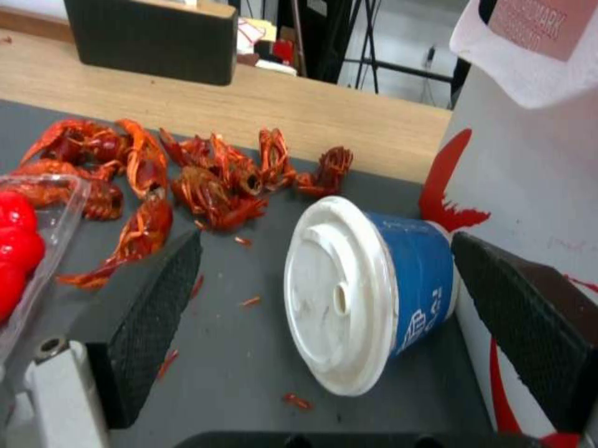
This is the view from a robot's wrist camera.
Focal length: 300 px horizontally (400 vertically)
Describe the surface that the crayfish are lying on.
a dark grey mat on a wooden table

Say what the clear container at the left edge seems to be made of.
transparent plastic

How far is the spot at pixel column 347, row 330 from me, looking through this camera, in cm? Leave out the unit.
16.0

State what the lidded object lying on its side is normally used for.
holding a drink

